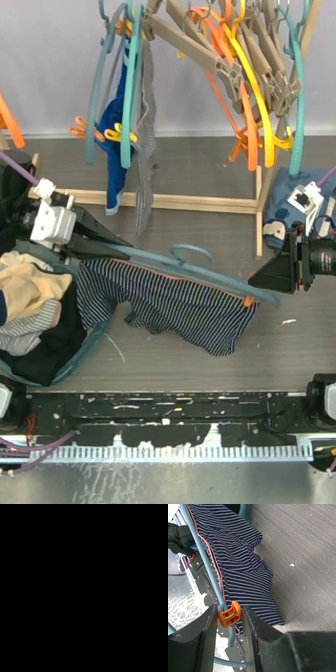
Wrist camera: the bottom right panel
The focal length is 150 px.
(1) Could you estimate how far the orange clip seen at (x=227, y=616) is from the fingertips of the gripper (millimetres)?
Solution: Approximately 8 mm.
